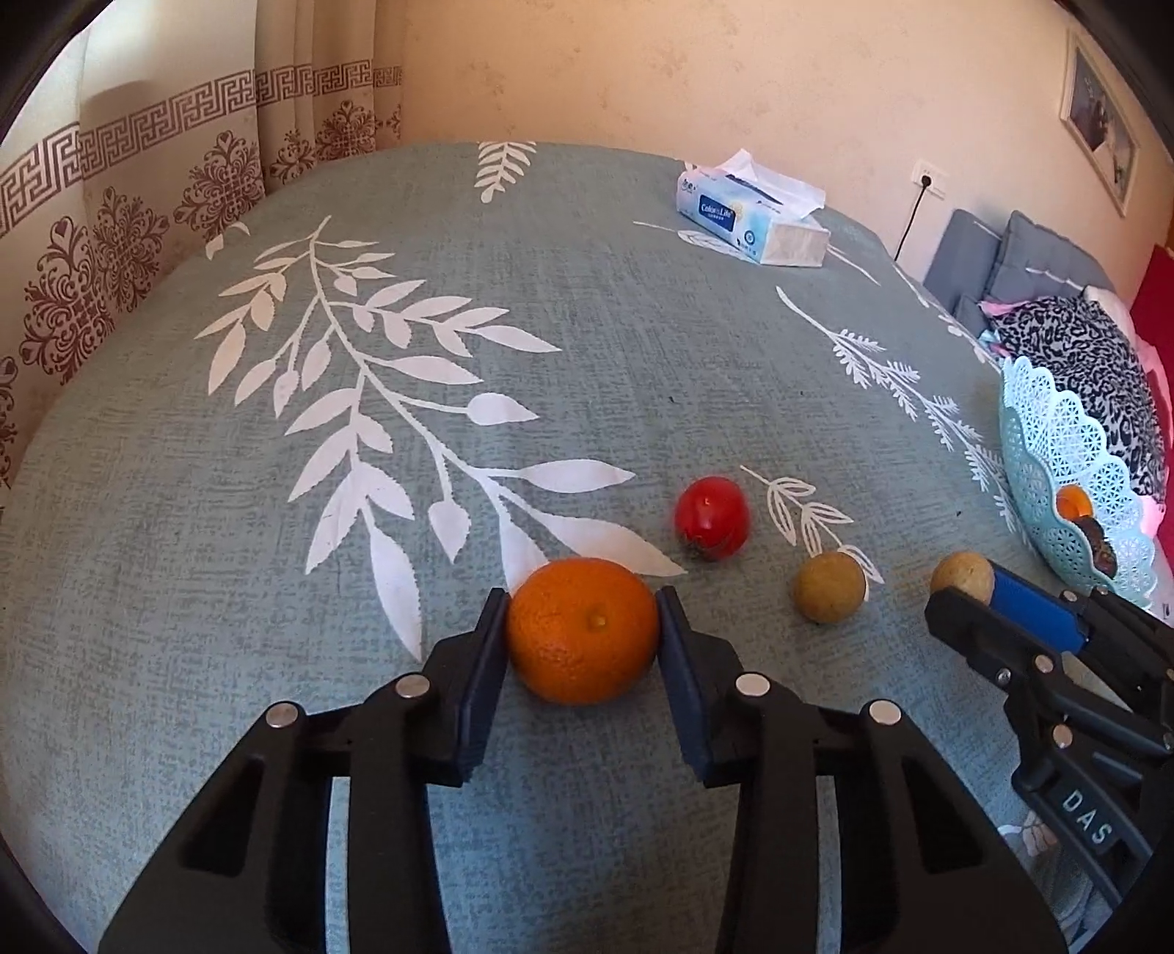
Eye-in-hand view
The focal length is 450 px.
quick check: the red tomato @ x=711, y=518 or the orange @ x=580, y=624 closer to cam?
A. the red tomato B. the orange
B.
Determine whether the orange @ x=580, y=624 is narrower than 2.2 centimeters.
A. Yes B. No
B.
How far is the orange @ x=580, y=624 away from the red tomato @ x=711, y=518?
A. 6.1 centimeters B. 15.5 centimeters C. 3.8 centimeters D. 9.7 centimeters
A.
